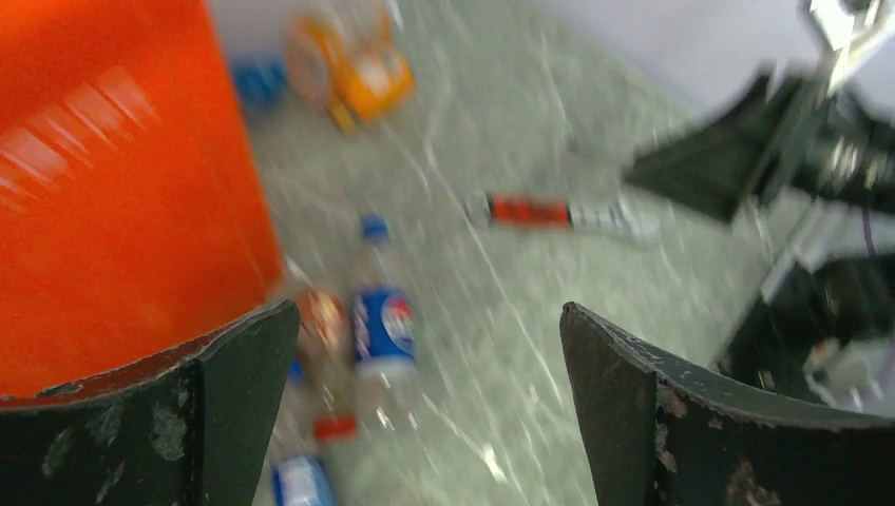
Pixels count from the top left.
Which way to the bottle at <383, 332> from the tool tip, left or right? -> left
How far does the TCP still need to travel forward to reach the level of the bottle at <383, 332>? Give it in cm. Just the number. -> 14.0
